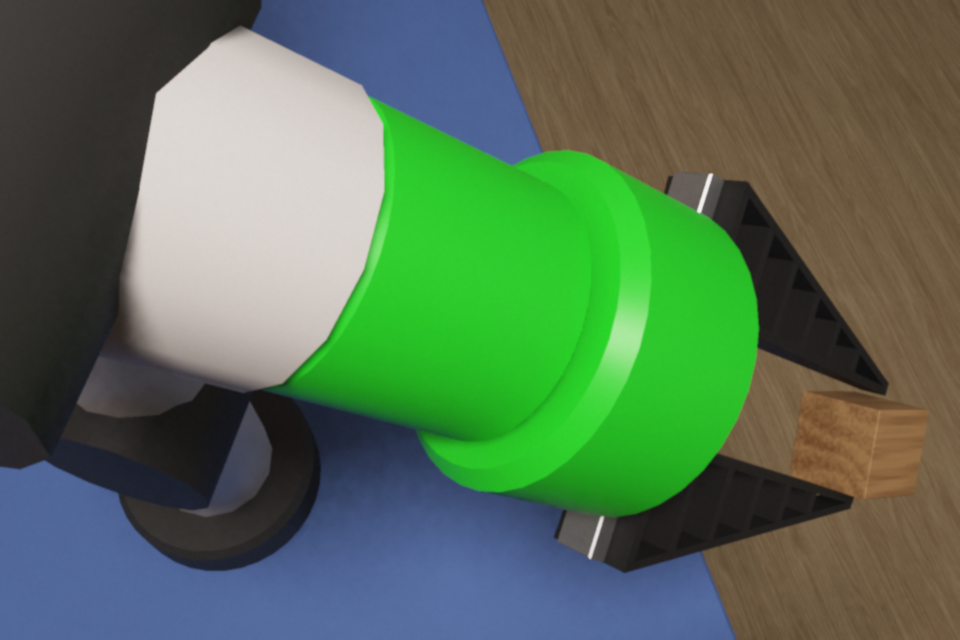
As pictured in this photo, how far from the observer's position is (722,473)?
0.291 m

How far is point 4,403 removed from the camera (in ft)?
0.456

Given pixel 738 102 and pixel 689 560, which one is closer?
pixel 689 560

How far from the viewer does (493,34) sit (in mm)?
772

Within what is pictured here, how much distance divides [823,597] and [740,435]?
0.225 m

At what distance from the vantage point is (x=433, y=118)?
73.9 centimetres

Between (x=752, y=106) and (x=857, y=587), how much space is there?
0.734m

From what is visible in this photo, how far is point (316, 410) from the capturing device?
2.114ft

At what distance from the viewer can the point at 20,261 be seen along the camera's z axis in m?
0.139

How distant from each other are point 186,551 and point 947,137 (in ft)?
4.588

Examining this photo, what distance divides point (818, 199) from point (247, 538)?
1193 millimetres

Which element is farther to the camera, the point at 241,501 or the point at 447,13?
the point at 447,13

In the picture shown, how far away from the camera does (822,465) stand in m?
0.339

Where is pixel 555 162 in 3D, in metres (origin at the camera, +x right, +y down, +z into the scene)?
(0.018, -0.037, 0.246)

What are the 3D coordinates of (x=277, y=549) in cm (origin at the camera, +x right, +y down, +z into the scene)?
(-11.6, 13.1, 60.1)

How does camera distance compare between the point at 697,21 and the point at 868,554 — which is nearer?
the point at 868,554

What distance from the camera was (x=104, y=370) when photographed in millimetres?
402

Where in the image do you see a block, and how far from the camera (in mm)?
[858, 444], 329 mm
